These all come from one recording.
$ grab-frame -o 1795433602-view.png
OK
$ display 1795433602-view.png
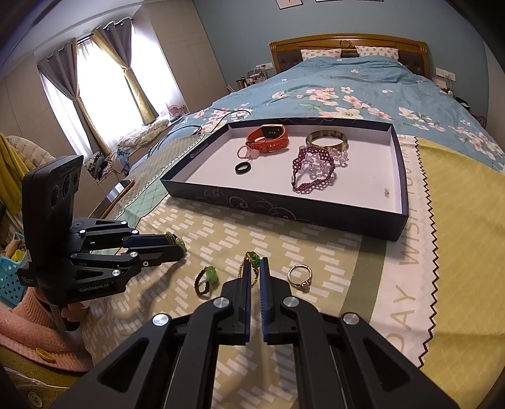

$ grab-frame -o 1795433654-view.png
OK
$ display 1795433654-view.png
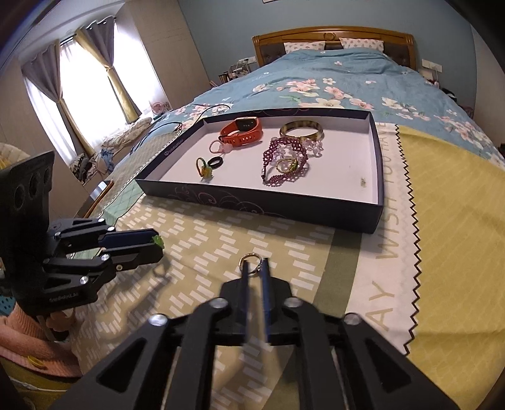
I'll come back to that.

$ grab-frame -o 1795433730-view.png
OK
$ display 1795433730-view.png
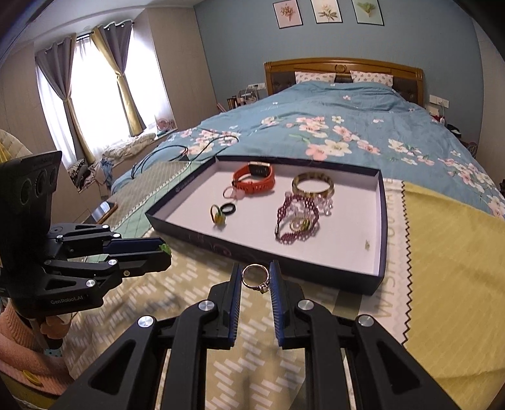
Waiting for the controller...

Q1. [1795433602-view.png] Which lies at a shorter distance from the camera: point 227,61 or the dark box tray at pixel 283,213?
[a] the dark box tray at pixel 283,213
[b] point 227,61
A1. [a]

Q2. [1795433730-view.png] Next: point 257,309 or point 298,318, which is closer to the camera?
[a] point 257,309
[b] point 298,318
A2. [b]

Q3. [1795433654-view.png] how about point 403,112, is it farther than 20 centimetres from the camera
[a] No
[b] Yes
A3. [b]

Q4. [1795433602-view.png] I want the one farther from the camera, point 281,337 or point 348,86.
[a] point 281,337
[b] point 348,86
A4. [b]

